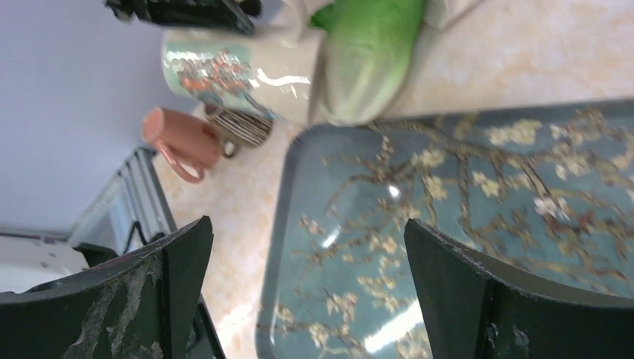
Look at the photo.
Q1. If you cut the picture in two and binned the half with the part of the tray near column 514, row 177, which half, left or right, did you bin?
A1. Right

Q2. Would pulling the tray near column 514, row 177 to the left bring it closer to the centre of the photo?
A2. Yes

